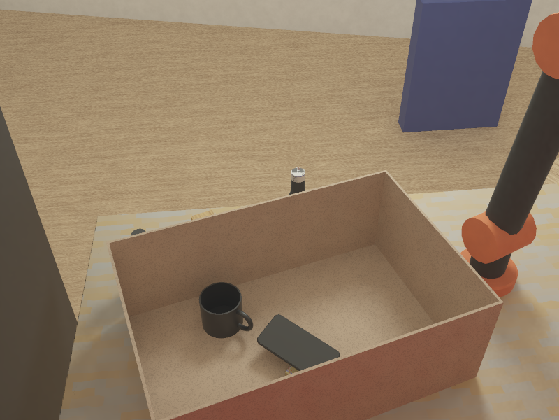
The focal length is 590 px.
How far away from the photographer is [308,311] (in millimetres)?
1267

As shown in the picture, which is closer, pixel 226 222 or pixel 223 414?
pixel 223 414

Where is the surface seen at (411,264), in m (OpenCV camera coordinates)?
(0.282, 0.118, 1.274)

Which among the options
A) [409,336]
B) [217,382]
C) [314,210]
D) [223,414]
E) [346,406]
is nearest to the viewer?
[223,414]

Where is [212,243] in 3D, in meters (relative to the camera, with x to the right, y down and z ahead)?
(-0.138, 0.069, 1.218)

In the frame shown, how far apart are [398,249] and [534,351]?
0.34m

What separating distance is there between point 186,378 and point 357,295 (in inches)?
16.02

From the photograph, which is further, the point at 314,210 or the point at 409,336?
the point at 314,210

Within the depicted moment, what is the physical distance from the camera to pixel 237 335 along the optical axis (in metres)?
1.22

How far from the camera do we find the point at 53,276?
158.2cm

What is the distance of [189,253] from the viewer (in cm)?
121.1

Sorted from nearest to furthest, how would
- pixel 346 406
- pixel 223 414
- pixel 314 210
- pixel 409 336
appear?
pixel 223 414
pixel 409 336
pixel 346 406
pixel 314 210

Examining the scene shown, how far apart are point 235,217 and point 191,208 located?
5.681ft

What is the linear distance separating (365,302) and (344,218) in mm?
189

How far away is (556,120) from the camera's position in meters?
1.00

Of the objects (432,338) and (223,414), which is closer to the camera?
(223,414)

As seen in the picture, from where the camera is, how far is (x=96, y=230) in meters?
1.47

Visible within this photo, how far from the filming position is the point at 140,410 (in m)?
1.10

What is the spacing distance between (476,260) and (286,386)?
0.59 metres

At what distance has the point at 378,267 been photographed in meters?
1.36

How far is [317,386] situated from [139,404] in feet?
1.21

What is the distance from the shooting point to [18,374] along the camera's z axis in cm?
128.9

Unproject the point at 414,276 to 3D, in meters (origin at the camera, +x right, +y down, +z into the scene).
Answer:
(0.289, 0.143, 1.275)
